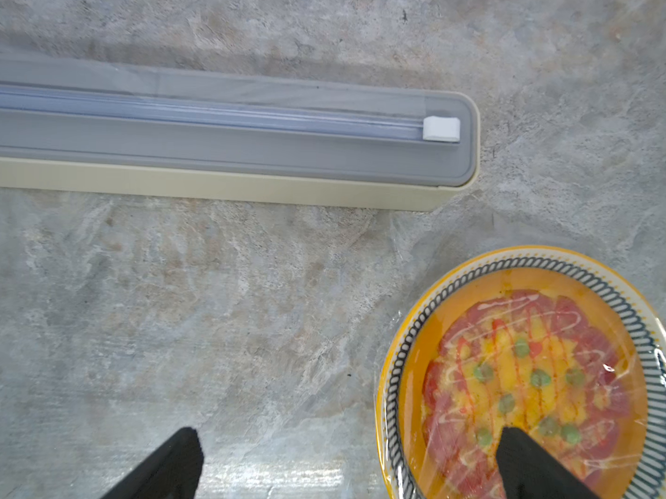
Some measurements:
my fingertips and the long cream wrap box at <199, 146>: how far apart? Round it.

16cm.

